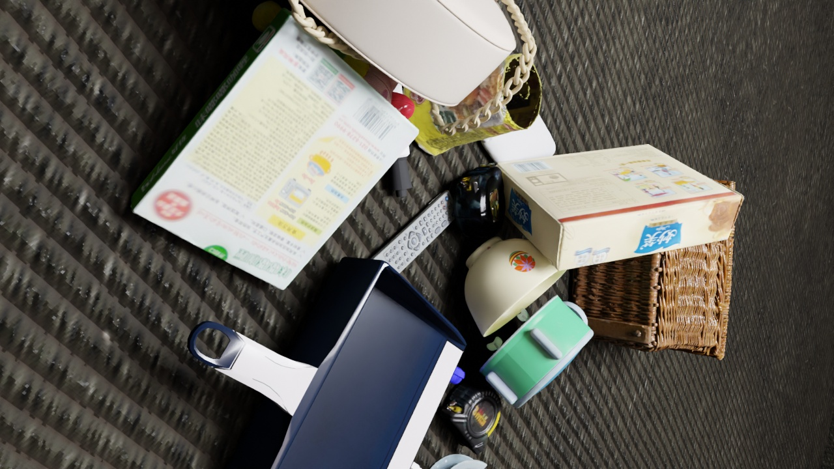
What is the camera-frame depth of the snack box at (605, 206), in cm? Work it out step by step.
Edges: (515, 225), (739, 193)
Real size parallel to the image plane ≈ 24.6 cm
Apparent size = sqrt((739 - 515)^2 + (225 - 193)^2) = 226 px
Focal length ≈ 600 px
Distance = focal length * real size / apparent size = 600 * 24.6 / 226 = 65.3 cm
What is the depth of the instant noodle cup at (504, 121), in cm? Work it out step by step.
Edges: (416, 144), (540, 77)
Real size parallel to the image plane ≈ 13.6 cm
Apparent size = sqrt((540 - 416)^2 + (144 - 77)^2) = 141 px
Distance = focal length * real size / apparent size = 600 * 13.6 / 141 = 57.9 cm
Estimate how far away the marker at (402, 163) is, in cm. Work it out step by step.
Edges: (402, 87), (401, 197)
Real size parallel to the image plane ≈ 10.3 cm
Apparent size = sqrt((402 - 401)^2 + (197 - 87)^2) = 110 px
Distance = focal length * real size / apparent size = 600 * 10.3 / 110 = 56.2 cm
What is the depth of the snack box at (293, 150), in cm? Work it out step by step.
Edges: (344, 61), (189, 243)
Real size parallel to the image plane ≈ 17.2 cm
Apparent size = sqrt((344 - 189)^2 + (243 - 61)^2) = 239 px
Distance = focal length * real size / apparent size = 600 * 17.2 / 239 = 43.2 cm
